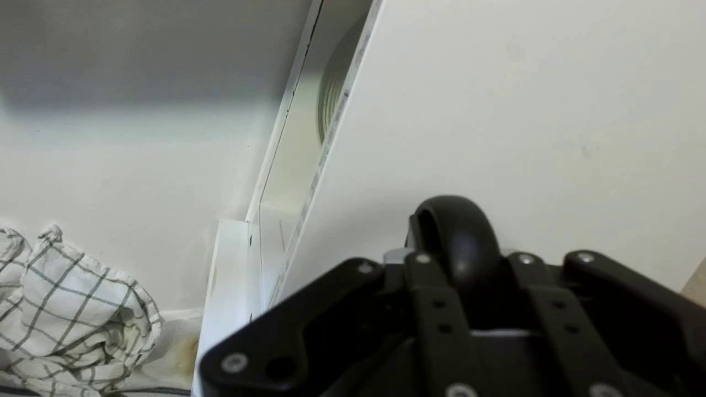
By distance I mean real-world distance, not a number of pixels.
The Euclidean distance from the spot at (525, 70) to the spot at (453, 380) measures 0.225 m.
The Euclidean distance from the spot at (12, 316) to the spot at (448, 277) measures 0.619 m.
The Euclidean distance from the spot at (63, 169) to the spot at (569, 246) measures 0.556 m.
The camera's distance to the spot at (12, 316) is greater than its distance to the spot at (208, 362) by 0.433 m.
